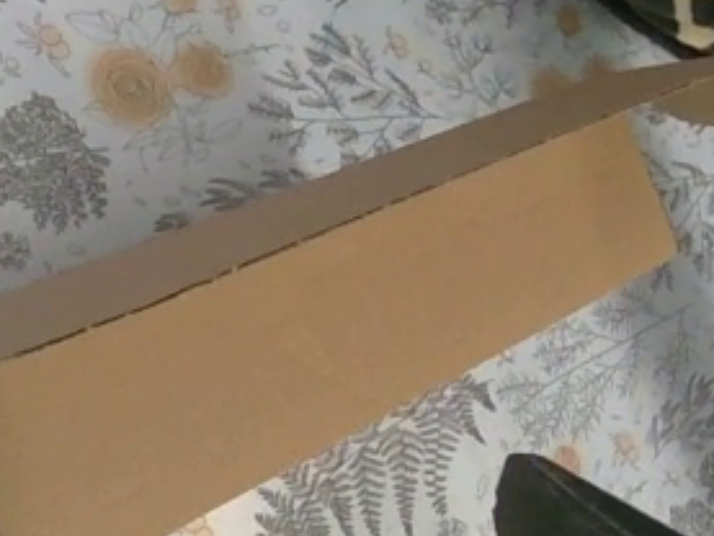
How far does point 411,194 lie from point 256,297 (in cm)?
6.3

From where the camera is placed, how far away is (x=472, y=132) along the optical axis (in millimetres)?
385

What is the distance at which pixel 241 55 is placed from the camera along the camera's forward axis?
1.806 feet

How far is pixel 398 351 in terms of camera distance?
32.1 centimetres

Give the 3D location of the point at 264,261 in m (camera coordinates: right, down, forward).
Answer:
(-0.026, -0.002, 0.297)

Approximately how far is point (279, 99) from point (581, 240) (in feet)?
0.74

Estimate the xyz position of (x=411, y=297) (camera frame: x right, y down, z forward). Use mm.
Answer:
(14, 9, 326)

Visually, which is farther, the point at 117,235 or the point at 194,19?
the point at 194,19

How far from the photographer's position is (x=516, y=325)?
0.35m

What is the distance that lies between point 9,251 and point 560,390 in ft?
0.98

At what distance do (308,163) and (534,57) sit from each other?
0.582ft

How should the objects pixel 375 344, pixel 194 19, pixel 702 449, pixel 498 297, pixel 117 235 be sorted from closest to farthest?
pixel 375 344 → pixel 498 297 → pixel 117 235 → pixel 194 19 → pixel 702 449

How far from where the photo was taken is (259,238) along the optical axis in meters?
0.32

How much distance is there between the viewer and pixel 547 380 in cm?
59.8

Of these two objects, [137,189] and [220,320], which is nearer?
[220,320]

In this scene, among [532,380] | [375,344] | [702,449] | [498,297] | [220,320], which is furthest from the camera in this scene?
[702,449]

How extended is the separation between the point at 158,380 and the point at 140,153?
0.25 m

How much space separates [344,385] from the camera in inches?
12.14

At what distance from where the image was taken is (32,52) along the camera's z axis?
1.608 ft

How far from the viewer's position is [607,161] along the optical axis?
1.261 ft

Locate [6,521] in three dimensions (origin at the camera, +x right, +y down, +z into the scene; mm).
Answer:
(-81, 59, 246)

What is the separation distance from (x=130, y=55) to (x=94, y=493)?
302 millimetres

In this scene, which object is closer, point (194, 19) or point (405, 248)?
point (405, 248)
